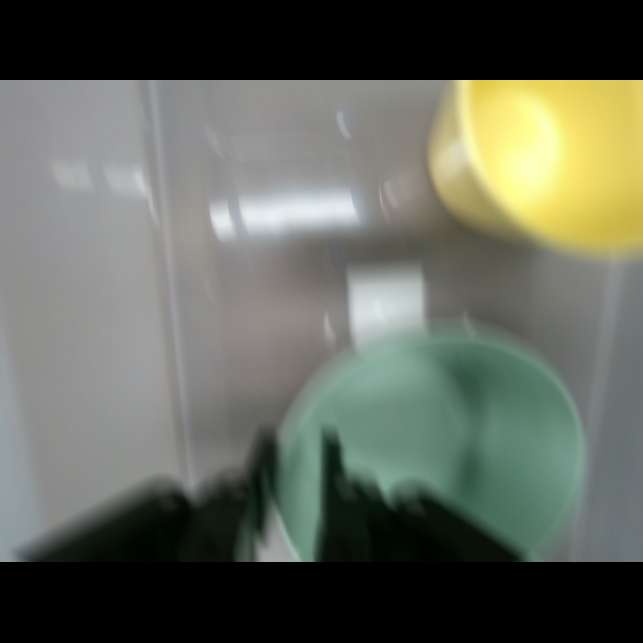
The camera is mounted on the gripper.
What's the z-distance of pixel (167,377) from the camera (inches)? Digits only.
7.7
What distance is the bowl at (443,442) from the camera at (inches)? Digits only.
7.6
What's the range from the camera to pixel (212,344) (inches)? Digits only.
7.7
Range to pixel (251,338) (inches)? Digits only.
7.6
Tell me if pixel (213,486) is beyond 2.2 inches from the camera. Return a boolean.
true
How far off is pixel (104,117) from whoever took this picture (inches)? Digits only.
6.8
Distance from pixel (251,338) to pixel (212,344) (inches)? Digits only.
0.8
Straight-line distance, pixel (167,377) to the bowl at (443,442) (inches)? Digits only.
5.6
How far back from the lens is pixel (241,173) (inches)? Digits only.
7.0
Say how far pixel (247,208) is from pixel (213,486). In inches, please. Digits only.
4.7
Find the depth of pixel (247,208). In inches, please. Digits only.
7.1
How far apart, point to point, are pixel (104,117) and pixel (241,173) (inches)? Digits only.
2.6
